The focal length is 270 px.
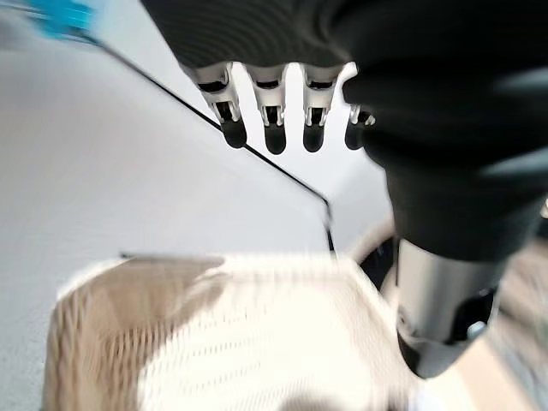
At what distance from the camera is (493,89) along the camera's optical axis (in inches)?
1.69

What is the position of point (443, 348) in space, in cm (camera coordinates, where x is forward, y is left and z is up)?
(8.4, -5.1, -4.0)

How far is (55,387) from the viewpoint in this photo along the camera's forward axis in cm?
14.0

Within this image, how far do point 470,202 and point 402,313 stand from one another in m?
0.048

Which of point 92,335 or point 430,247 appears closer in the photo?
point 430,247

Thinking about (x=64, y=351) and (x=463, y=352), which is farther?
(x=64, y=351)

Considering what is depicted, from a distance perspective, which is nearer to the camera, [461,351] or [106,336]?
[461,351]

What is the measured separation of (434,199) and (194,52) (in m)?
0.076

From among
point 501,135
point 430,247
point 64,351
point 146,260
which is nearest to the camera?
point 501,135

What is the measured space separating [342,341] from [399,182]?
0.298 m

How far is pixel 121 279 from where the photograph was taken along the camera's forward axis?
0.210m

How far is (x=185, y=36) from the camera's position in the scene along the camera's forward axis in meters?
0.073

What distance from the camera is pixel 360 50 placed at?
53 millimetres

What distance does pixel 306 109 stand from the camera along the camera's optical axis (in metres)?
0.156

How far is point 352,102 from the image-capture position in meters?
0.063

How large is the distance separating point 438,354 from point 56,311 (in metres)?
0.205

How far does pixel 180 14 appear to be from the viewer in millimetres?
67

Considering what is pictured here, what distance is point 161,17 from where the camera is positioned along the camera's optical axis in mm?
69

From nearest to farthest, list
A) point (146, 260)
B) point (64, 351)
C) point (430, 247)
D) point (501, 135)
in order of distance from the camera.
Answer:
point (501, 135) < point (430, 247) < point (64, 351) < point (146, 260)

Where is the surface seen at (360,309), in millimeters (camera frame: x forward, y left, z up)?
(332, -99, -110)

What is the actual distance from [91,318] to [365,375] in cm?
27.4

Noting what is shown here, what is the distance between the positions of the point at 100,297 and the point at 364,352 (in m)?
0.275

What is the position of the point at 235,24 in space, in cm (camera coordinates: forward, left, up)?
(6.5, 1.1, 4.8)
